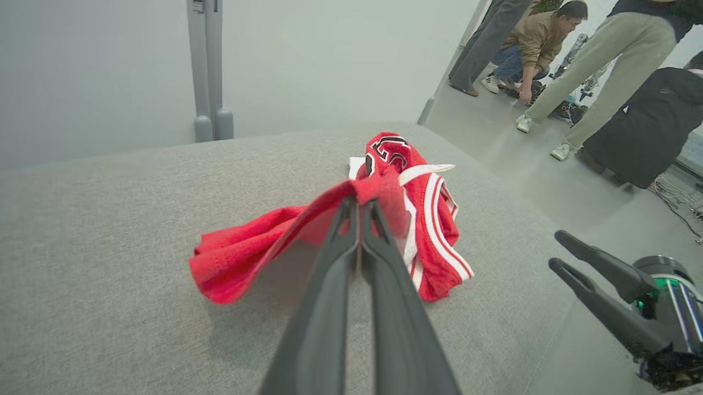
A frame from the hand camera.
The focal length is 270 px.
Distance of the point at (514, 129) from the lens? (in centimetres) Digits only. 198
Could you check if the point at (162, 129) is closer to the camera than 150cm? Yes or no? yes
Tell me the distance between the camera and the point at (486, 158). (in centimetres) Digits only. 150
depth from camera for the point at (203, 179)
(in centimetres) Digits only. 33
